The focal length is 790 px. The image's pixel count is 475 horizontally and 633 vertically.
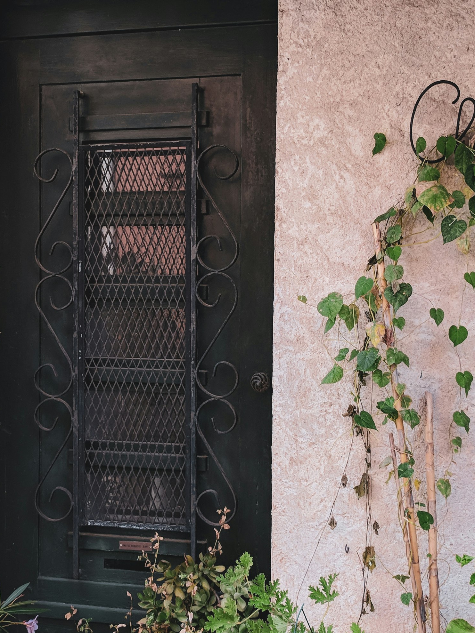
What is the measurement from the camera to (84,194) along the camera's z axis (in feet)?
8.97

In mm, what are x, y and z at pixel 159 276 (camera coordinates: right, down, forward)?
(-267, -137, 2690)

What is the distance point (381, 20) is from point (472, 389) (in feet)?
3.50

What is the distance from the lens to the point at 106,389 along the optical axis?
2.73 meters

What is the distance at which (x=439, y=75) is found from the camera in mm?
2270

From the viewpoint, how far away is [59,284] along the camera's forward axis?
9.08 ft

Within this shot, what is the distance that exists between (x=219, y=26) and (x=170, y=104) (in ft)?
0.99

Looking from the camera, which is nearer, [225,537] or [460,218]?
[460,218]

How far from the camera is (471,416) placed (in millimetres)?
2267

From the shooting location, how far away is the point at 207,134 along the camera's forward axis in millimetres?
2671

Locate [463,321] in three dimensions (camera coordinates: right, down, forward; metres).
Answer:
(0.62, 0.01, 2.27)

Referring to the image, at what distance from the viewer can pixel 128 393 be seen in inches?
107

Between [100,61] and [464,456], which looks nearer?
[464,456]

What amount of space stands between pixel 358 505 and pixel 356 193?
2.93 ft

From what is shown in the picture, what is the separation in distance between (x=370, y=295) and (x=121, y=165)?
1026mm

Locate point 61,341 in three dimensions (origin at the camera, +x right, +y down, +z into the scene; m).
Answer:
(-0.62, 0.09, 2.76)

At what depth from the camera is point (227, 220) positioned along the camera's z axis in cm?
266

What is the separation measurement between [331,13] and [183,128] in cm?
63

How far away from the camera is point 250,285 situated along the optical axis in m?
2.66

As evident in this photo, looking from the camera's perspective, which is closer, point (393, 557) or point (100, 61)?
point (393, 557)

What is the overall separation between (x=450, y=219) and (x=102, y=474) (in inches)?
56.2
